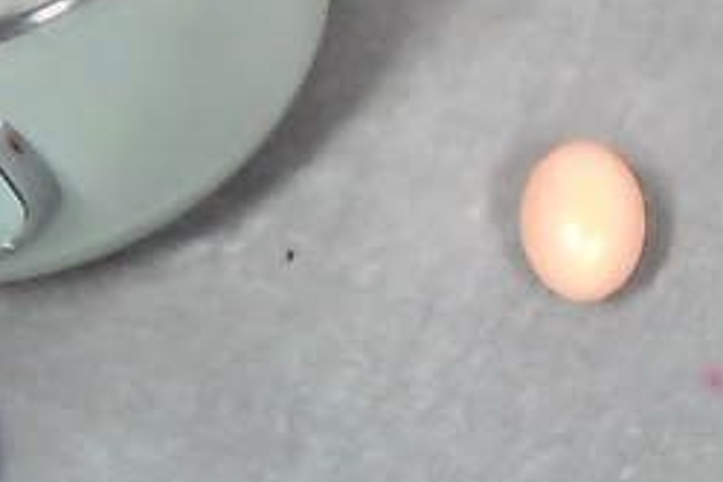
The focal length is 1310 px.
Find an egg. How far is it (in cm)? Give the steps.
Position in the image: (582, 198)
Opposite edges: (583, 140), (583, 300)
Size in the image = 300 − 140 = 160 px
True size ≈ 5.6 cm
Distance = focal length × true size ÷ size in the image = 1310 × 5.6 ÷ 160 = 45.8 cm
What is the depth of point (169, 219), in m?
0.455
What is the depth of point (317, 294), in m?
0.463
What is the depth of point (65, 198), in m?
0.418
